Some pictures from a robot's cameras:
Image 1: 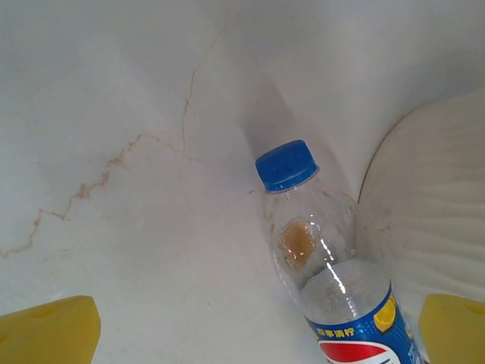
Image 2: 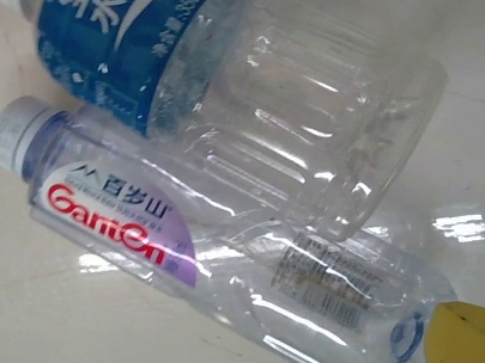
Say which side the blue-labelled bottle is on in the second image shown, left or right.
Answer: left
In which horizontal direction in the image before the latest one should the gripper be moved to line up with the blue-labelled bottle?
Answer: right
